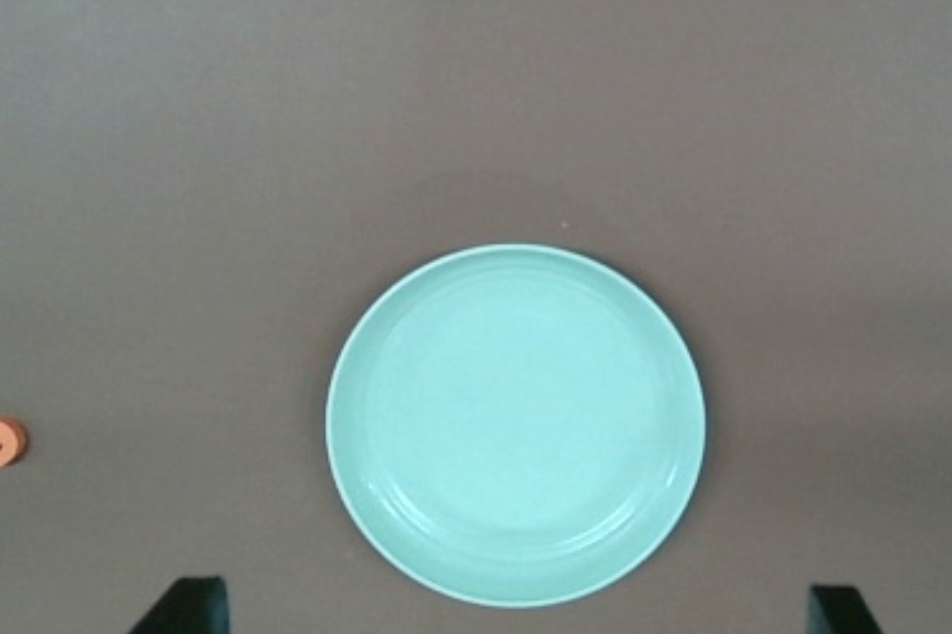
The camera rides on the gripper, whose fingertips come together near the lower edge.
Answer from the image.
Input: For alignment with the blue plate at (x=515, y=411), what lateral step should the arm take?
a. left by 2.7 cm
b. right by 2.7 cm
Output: a. left by 2.7 cm
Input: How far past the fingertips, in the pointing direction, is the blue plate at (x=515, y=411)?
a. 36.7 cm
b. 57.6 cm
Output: a. 36.7 cm
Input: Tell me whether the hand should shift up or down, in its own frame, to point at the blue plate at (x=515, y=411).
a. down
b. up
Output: a. down
